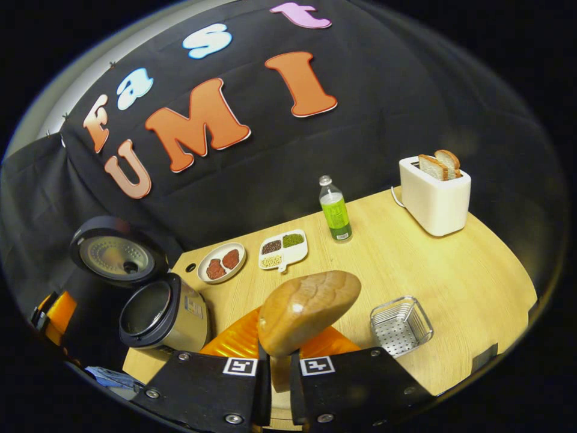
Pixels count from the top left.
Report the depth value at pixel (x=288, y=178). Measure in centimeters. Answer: 68.0 cm
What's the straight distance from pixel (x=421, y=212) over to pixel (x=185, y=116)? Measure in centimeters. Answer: 80.9 cm
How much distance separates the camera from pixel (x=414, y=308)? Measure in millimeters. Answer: 254 mm
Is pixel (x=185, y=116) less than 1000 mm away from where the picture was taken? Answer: Yes
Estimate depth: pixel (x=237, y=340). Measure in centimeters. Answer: 8.4 cm
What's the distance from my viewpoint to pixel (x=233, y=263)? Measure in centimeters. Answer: 59.8 cm
